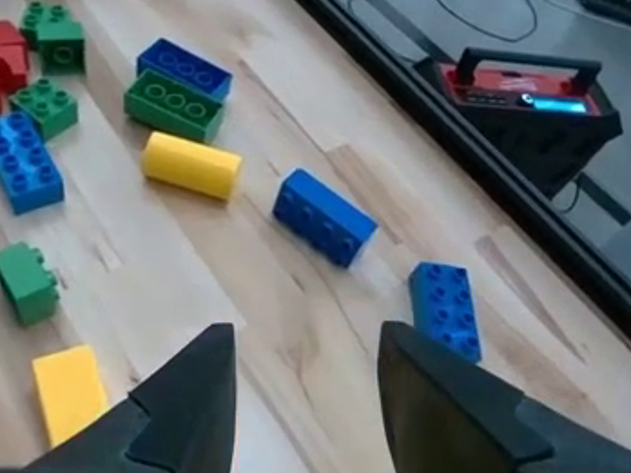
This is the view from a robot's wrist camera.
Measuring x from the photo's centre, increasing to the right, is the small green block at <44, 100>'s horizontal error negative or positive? negative
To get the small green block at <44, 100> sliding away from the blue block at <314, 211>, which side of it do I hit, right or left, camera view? right
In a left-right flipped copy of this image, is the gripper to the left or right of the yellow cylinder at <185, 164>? left
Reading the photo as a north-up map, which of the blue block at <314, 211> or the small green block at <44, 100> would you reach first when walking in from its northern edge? the small green block
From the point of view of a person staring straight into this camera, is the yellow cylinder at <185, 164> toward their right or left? right
